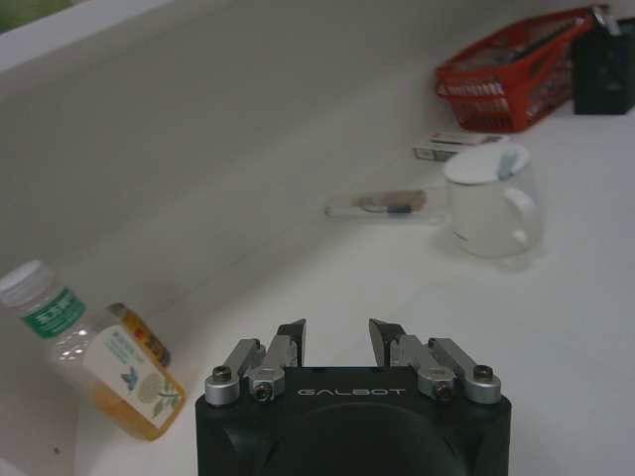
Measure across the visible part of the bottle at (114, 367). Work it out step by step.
True size ≈ 20.7 cm
Endpoints: (11, 273), (172, 421)
Apparent size = √((172 − 11)² + (421 − 273)²) = 219 px
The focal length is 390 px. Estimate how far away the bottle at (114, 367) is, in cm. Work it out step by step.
Distance = focal length × true size / apparent size = 390 × 20.7 / 219 = 36.9 cm
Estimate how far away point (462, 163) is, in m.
0.415
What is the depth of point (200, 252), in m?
0.602
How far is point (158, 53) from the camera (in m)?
0.494
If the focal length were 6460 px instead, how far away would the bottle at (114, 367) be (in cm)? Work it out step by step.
Distance = focal length × true size / apparent size = 6460 × 20.7 / 219 = 610.6 cm
